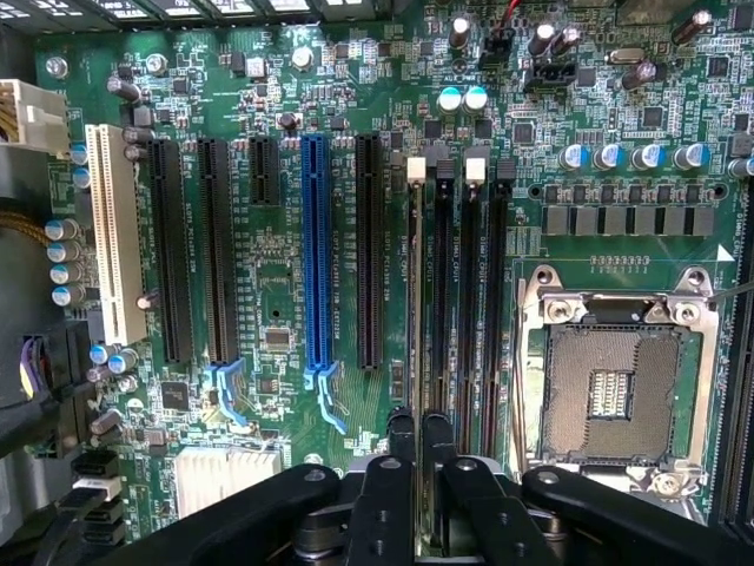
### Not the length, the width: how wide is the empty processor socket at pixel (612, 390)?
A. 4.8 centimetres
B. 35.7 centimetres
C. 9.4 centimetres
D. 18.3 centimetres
A

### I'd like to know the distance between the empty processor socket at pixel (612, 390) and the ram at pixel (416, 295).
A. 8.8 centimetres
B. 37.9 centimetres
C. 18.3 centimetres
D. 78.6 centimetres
A

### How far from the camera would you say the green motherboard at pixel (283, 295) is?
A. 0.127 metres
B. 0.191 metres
B

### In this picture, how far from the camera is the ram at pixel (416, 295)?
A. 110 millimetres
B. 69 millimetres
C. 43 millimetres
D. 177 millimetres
D

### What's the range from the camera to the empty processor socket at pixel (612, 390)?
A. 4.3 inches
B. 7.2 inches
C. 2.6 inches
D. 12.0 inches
B

